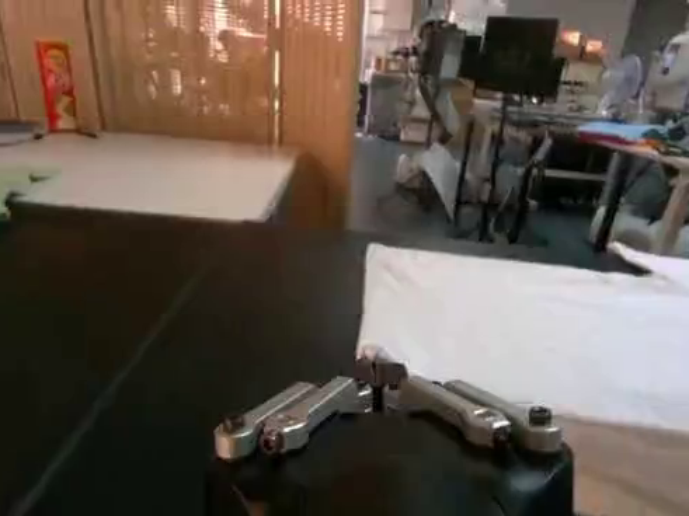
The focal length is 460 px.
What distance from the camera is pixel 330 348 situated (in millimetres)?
402

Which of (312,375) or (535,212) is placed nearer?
(312,375)

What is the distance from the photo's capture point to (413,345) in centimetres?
41.1

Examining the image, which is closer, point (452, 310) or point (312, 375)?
point (312, 375)

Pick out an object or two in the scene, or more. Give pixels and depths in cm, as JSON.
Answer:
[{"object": "white shirt", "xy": [578, 338], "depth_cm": 43.9}]

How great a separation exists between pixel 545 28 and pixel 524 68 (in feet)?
0.59

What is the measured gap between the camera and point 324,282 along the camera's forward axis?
51.4 cm

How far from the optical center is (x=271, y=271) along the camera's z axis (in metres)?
0.53

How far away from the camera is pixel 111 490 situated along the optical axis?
26.2 centimetres

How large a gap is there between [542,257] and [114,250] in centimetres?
54.5

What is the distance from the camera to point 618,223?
2.80 m

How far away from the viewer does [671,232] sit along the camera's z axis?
69.00 inches

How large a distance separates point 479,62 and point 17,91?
6.268ft

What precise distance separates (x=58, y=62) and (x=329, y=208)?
73.1 cm

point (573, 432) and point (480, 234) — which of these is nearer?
point (573, 432)

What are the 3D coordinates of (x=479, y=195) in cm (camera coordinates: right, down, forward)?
(101.8, -47.1, 348.1)

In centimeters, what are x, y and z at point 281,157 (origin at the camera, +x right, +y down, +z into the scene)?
(-14.8, -23.6, 109.3)

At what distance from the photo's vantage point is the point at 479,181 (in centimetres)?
348.5
